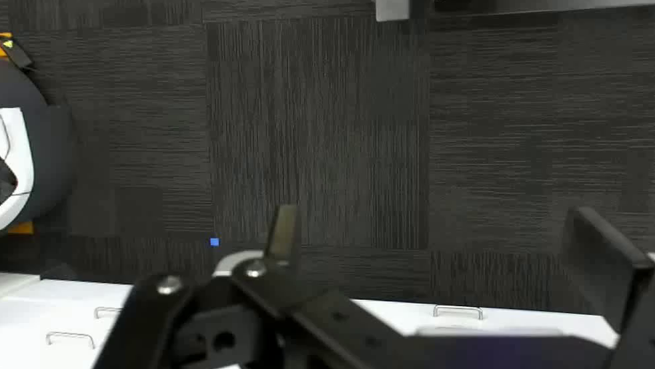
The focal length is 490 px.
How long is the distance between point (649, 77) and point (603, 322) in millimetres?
589

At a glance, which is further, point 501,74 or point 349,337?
point 501,74

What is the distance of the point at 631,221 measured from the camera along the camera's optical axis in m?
1.21

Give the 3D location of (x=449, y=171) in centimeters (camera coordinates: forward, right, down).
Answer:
(128.1, 32.1, -3.4)

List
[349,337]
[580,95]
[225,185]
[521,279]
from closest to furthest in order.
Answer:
[349,337] → [580,95] → [521,279] → [225,185]

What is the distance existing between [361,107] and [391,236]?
1.188 ft

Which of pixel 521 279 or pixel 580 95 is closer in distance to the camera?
pixel 580 95

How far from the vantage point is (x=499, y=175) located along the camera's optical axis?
1.26m

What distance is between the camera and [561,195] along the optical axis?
4.047 ft

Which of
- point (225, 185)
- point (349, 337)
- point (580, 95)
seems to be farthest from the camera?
point (225, 185)

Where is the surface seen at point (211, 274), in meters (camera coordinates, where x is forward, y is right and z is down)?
(1.486, -0.348, 0.270)

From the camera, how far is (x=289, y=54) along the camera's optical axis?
4.327 ft

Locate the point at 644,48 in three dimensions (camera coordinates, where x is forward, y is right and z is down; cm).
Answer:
(113.2, 75.1, -32.3)

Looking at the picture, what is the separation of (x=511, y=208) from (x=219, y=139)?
32.34 inches

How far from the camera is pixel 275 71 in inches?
52.57

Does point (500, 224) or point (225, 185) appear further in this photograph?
point (225, 185)

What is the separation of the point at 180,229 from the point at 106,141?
34.5 cm

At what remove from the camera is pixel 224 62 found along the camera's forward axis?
136.3cm

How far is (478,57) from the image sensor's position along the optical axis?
1216 mm

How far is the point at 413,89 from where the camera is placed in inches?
49.78

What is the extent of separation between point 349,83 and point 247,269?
1.22 metres

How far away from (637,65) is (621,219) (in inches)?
14.86

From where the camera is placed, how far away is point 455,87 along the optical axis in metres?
1.24
